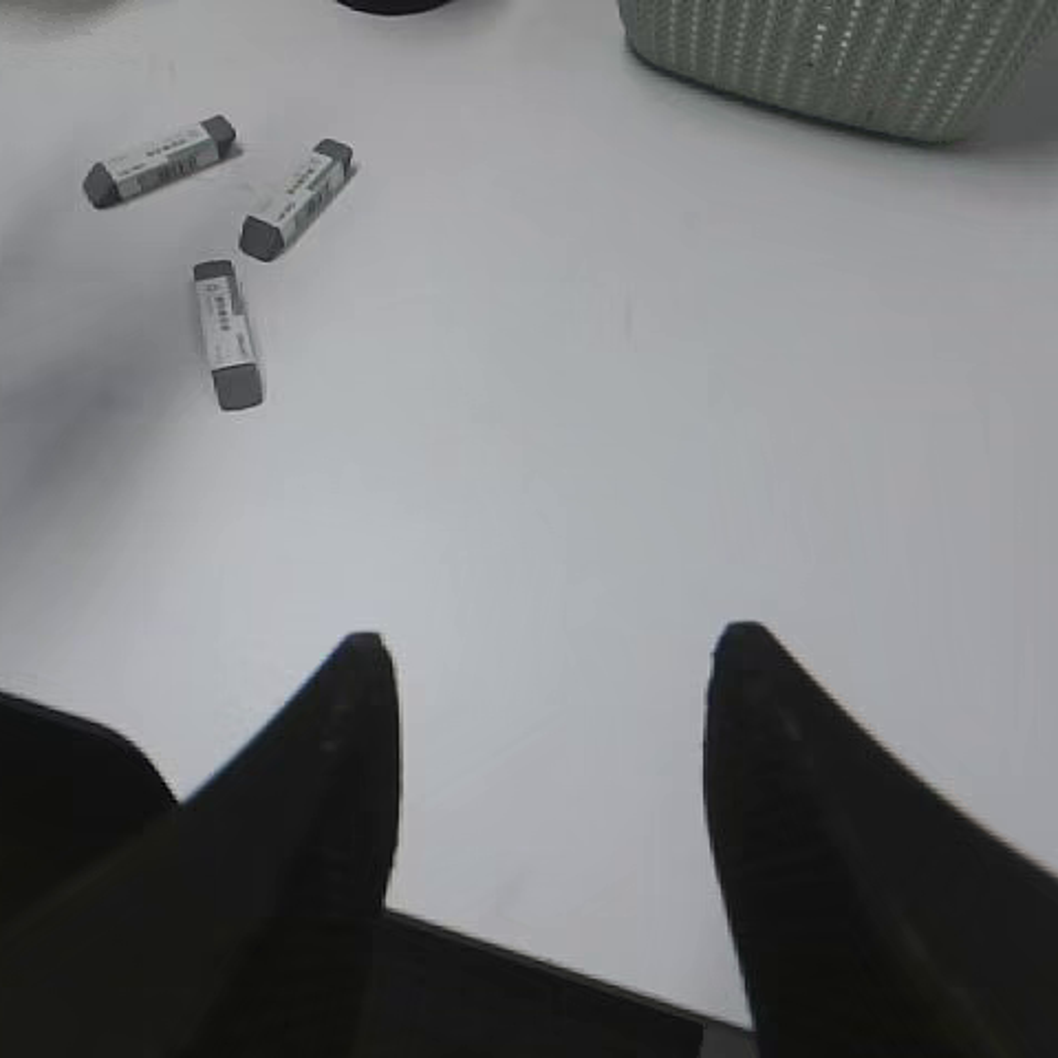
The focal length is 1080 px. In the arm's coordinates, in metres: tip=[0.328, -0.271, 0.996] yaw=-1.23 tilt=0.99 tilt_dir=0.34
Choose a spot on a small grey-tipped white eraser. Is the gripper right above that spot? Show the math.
Small grey-tipped white eraser: at (166, 159)
Going straight down, the gripper lands at: (549, 991)
Offset right in the picture ≈ -0.149 m
Offset up in the picture ≈ 0.297 m
Picture right, in the arm's axes = (cos(yaw), sin(yaw)) = (cos(-1.23), sin(-1.23)) = (0.334, -0.942)
Picture up, in the arm's axes = (-sin(yaw), cos(yaw)) = (0.942, 0.334)
Move = offset right × picture right + offset up × picture up = -0.149 × (0.334, -0.942) + 0.297 × (0.942, 0.334) = (0.230, 0.240) m
New position = tip + move = (0.328, -0.271) + (0.230, 0.240) = (0.558, -0.031) m
Length of the move = √(0.230² + 0.240²) = 0.332 m
Lined up (within 0.02 m)? 0.332 ≥ 0.02, so no
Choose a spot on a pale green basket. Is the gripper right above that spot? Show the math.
Pale green basket: at (902, 67)
Going straight down, the gripper lands at: (549, 991)
Offset right in the picture ≈ 0.142 m
Offset up in the picture ≈ 0.333 m
Picture right, in the arm's axes = (cos(yaw), sin(yaw)) = (cos(-1.23), sin(-1.23)) = (0.334, -0.942)
Picture up, in the arm's axes = (-sin(yaw), cos(yaw)) = (0.942, 0.334)
Move = offset right × picture right + offset up × picture up = 0.142 × (0.334, -0.942) + 0.333 × (0.942, 0.334) = (0.361, -0.023) m
New position = tip + move = (0.328, -0.271) + (0.361, -0.023) = (0.689, -0.294) m
Length of the move = √(0.361² + (-0.023)²) = 0.362 m
Lined up (within 0.02 m)? 0.362 ≥ 0.02, so no
